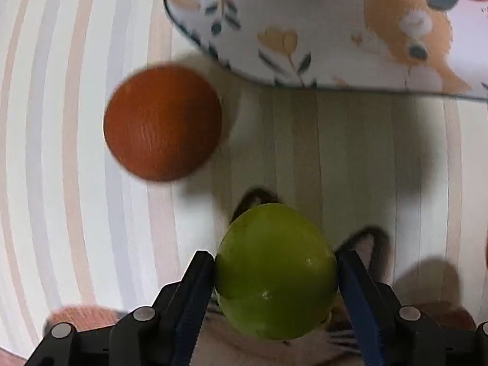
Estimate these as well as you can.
Can you see whether the rabbit-print plate or the green apple is farther from the camera? Use a full sentence.
Between the rabbit-print plate and the green apple, the object deeper in the scene is the rabbit-print plate.
Judging by the image, how wide do you think the green apple is (cm)? Roughly is fine. Tell me briefly.
The true width of the green apple is 5 centimeters.
